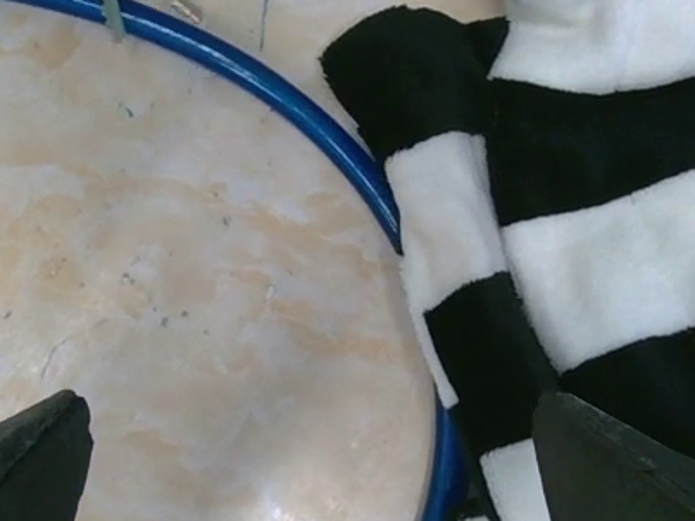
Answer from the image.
- I need to know if the spot at pixel (588, 135) is closer than 4.7 in to the camera.
- No.
- Range to the spot at pixel (680, 328)? Give it in inches. Answer in a sentence.
- It's roughly 10.0 in from the lens.
- Estimate the camera's range to the spot at pixel (357, 16). Give it in inches. Answer in a sentence.
- It's 11.6 in away.
- The spot at pixel (257, 109) is how far from the spot at pixel (166, 439)? Give it in inches. Answer in a sentence.
- It's about 5.0 in.
- In three-dimensional space, how far apart are the spot at pixel (169, 69) and the spot at pixel (680, 328)? Give it in inches. Answer in a sentence.
- I get 8.0 in.
- If I'm looking through this camera, how far away is the spot at pixel (169, 69)? Give it in inches. Tell me briefly.
- Depth: 11.0 in.
